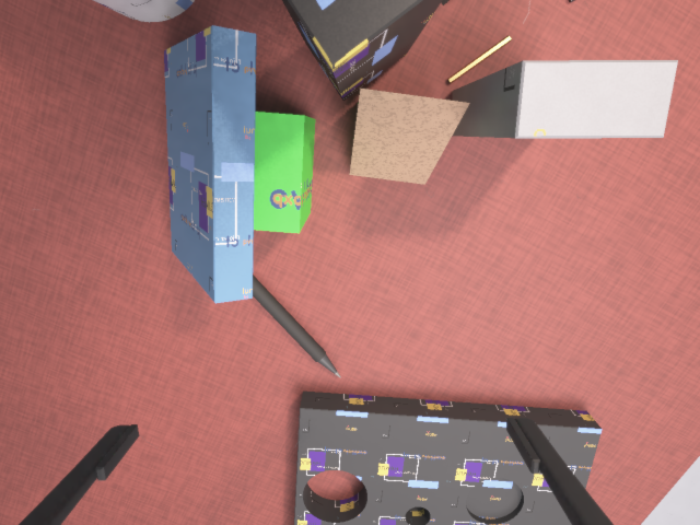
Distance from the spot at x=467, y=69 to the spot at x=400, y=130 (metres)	0.07 metres
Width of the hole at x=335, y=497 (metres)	0.05 metres
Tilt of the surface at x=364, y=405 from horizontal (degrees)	90 deg
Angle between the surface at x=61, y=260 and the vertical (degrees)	90 deg
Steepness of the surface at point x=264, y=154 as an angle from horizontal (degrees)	0 deg
